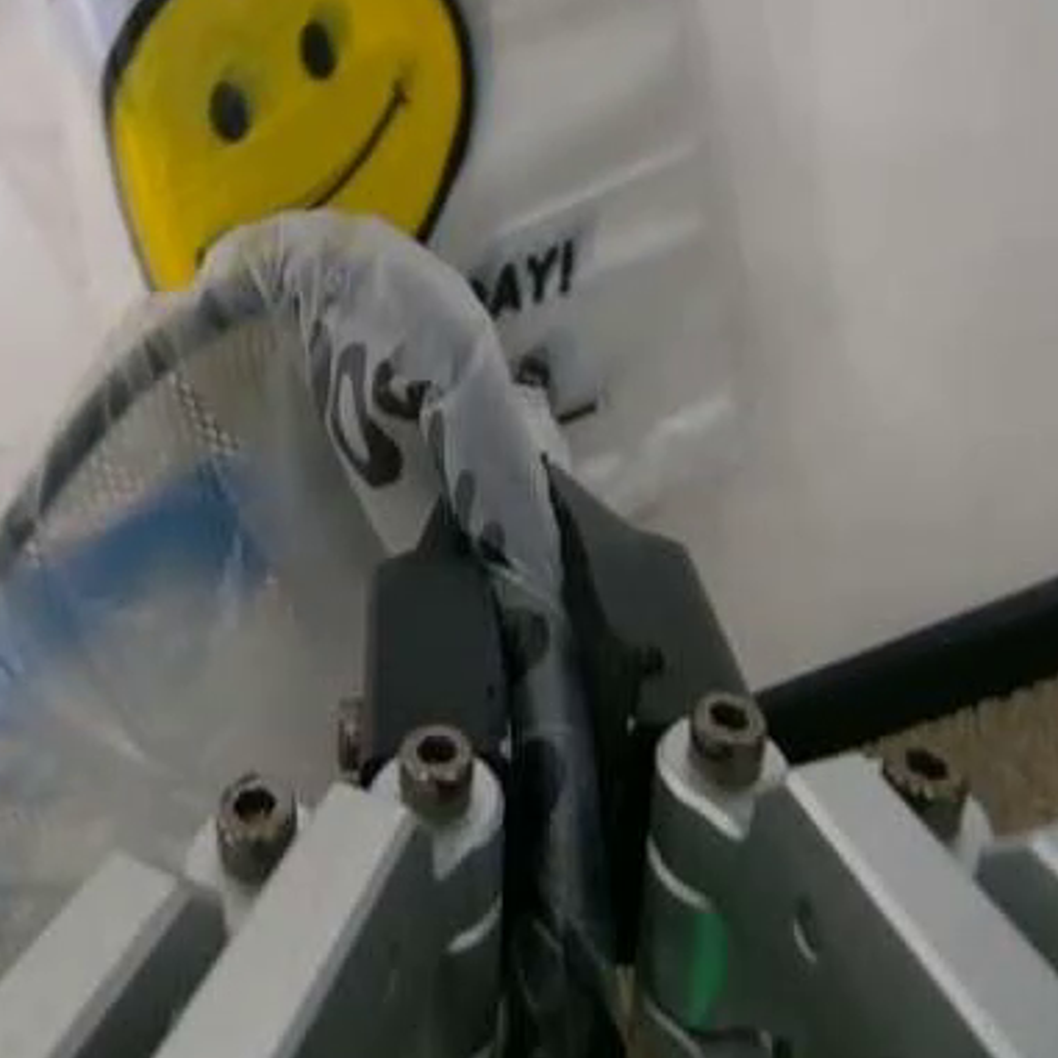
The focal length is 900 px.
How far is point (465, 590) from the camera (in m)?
0.11
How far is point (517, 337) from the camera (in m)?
0.39
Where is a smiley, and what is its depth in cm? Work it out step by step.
Position in the image: (290, 70)
Edge pixels: (106, 122), (468, 47)
Apparent span = sqrt((468 - 106)**2 + (122 - 47)**2) = 370 px
Physical span ~ 13.5 cm
Depth = focal length * physical span / apparent span = 900 * 13.5 / 370 = 32.8 cm
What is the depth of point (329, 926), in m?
0.07
